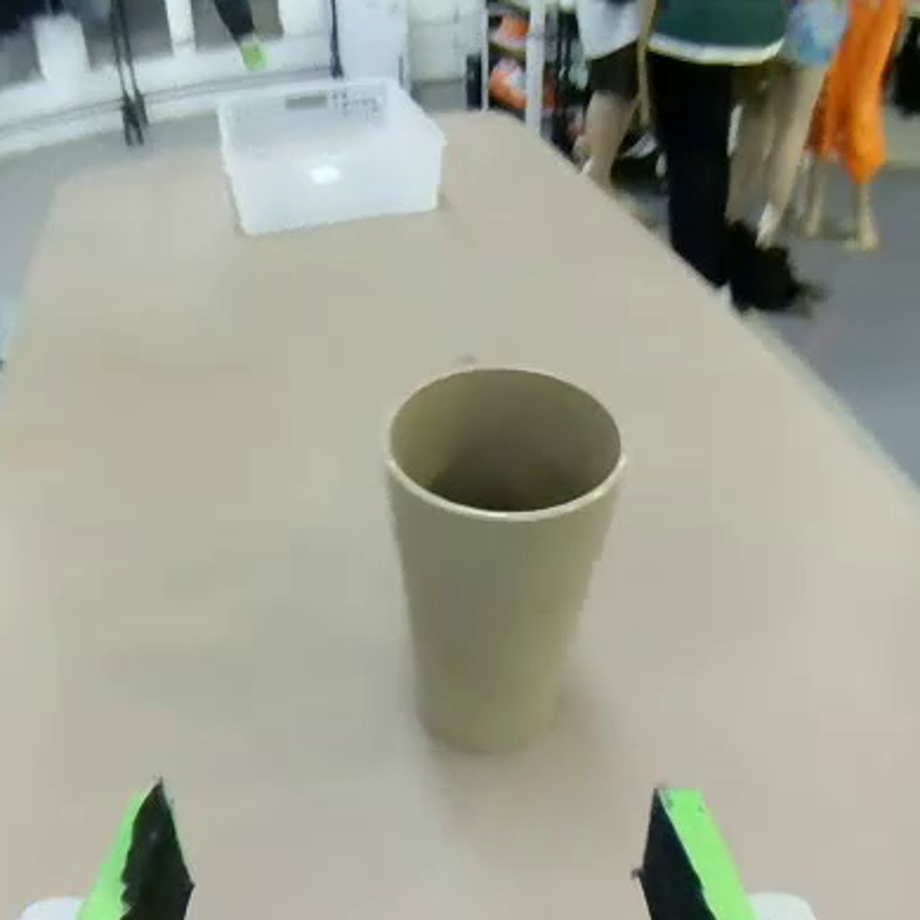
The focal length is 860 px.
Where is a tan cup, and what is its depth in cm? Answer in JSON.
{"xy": [506, 458], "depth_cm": 34.6}
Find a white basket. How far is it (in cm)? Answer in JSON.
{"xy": [317, 168], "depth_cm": 72.8}
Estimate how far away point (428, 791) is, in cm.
37.7
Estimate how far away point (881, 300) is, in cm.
233.1
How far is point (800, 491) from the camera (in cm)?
50.6
